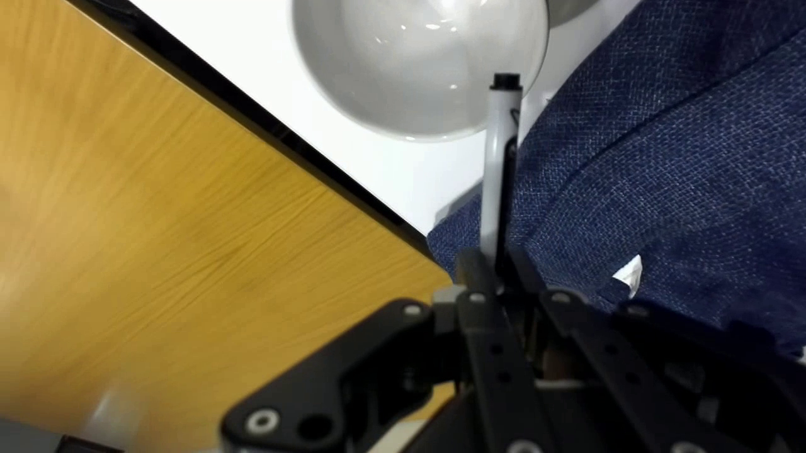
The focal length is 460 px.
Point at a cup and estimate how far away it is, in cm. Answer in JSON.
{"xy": [415, 68], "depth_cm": 28.3}
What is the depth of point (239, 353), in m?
0.849
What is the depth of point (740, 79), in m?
0.245
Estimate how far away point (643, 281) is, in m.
0.362
